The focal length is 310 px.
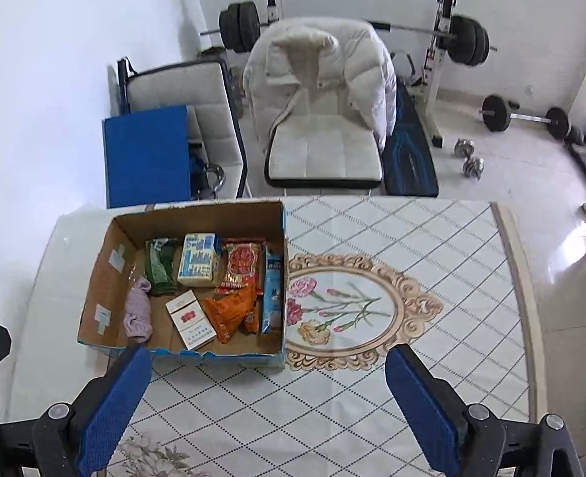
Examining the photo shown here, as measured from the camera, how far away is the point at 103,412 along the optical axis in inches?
2.74

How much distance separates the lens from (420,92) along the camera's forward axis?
1.815 metres

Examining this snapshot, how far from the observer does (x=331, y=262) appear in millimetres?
552

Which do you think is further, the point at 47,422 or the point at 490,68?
the point at 490,68

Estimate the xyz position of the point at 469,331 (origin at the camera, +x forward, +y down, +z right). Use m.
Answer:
(0.467, 0.158, 0.319)

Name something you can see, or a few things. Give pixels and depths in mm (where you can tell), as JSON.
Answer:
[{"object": "table", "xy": [394, 401]}, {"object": "open cardboard box", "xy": [105, 272], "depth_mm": 479}, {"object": "lilac cloth", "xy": [138, 317], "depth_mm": 462}, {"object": "flower medallion", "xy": [345, 307], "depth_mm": 507}]

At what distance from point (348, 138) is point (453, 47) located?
1.018 meters

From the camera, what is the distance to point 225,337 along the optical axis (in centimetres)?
46.5

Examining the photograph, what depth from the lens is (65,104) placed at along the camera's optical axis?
644 mm

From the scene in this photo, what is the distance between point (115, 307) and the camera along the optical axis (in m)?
0.494

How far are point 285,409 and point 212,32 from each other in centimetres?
177.5

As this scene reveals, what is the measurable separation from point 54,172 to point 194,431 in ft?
2.447

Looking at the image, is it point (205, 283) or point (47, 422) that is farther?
point (205, 283)

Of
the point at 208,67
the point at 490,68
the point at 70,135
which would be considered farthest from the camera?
the point at 490,68

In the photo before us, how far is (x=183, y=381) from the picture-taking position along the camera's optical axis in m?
0.448

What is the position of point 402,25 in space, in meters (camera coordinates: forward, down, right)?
(1.552, -1.386, 0.736)

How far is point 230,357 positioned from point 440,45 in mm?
1898

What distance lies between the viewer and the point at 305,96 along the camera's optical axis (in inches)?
45.93
